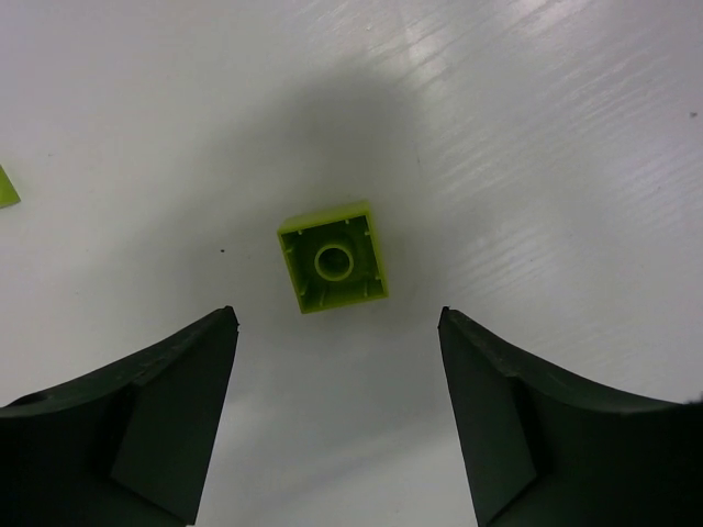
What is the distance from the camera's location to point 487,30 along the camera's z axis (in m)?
0.141

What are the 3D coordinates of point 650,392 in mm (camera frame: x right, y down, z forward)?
(128, 56, 184)

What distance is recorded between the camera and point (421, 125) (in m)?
0.152

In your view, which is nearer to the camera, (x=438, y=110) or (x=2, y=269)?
(x=438, y=110)

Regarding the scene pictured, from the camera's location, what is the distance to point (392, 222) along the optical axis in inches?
6.44

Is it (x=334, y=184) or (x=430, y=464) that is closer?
(x=334, y=184)

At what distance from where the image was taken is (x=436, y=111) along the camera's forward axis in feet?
0.492

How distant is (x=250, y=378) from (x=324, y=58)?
132 millimetres

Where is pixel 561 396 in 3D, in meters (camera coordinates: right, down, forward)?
(0.034, 0.022, 0.070)

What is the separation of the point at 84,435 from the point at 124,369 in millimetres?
26

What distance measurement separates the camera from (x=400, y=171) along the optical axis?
157mm

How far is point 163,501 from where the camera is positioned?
94 mm

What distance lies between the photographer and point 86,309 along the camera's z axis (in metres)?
0.180

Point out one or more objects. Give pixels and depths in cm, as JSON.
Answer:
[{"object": "yellow-green lego", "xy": [332, 261], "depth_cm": 15.7}]

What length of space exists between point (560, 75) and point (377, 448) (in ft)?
0.558

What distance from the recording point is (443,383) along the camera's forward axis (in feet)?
0.611

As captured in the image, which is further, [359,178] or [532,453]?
[359,178]

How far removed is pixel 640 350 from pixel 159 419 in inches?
7.18
